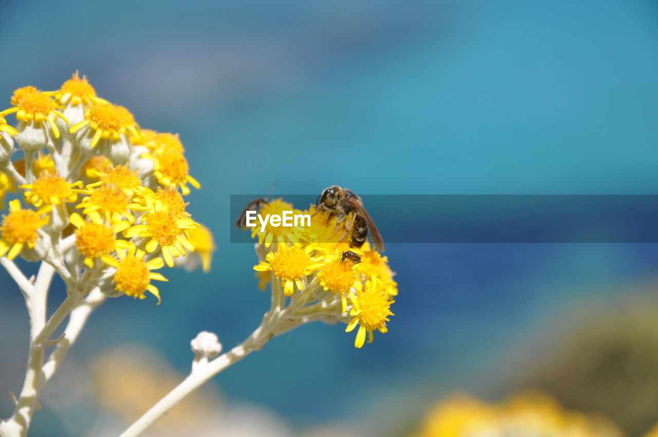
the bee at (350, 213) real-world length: 0.017 m
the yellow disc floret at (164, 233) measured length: 0.011 m
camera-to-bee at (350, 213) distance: 0.155 m
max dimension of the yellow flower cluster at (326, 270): 0.029 m
